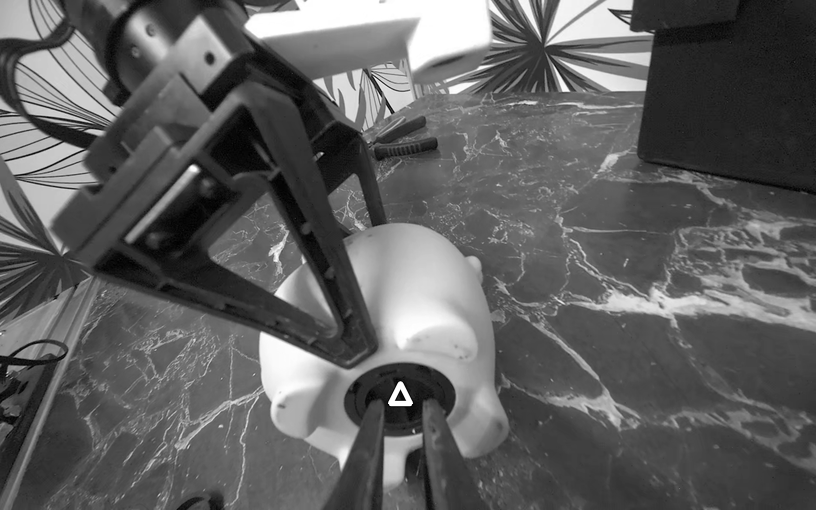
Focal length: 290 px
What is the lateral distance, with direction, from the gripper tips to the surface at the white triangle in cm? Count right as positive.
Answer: -0.1
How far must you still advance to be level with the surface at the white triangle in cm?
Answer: 1.5
